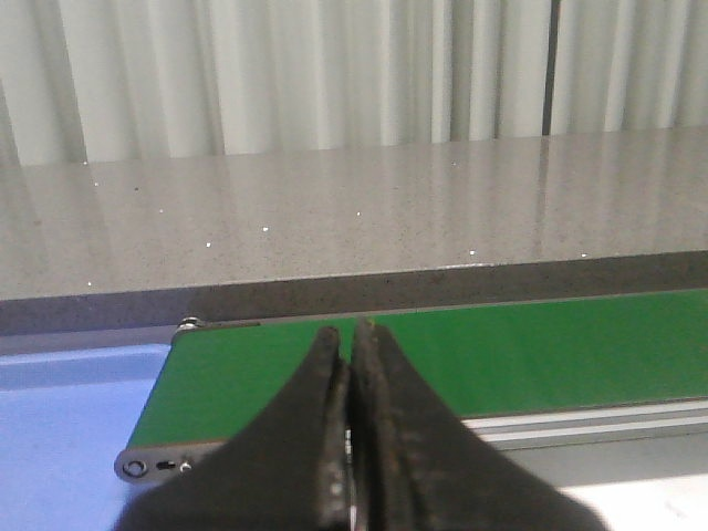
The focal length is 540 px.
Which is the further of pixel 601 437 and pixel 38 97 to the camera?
pixel 38 97

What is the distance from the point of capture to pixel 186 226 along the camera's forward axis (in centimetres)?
71.5

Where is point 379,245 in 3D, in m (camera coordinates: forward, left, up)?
(0.616, -0.028, -0.005)

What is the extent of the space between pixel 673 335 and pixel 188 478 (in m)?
0.487

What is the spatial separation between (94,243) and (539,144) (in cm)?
84.4

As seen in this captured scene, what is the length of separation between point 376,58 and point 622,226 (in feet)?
2.159

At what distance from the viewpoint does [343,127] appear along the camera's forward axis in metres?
1.171

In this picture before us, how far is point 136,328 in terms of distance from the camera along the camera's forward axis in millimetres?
550

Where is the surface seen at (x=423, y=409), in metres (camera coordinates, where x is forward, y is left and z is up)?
(0.078, -0.010, -0.024)

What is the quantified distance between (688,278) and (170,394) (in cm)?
51.5

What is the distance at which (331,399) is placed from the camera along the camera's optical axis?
0.282 ft

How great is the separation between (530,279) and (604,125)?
782 mm

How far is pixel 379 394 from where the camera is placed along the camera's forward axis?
0.084 meters

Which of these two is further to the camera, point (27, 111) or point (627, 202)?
point (27, 111)

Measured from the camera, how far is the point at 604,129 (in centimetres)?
119.1

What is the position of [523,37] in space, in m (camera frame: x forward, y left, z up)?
(1.129, -0.349, 0.421)

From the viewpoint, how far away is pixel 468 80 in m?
1.160

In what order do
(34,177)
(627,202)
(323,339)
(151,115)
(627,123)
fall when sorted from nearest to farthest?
(323,339) → (627,202) → (34,177) → (151,115) → (627,123)

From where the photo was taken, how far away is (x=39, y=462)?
44.8 centimetres

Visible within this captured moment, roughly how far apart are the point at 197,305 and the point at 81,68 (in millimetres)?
747

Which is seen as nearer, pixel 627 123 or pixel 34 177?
pixel 34 177

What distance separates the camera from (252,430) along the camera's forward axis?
0.072 m

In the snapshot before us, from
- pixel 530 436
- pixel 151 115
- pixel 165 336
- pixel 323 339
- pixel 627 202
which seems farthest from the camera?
pixel 151 115
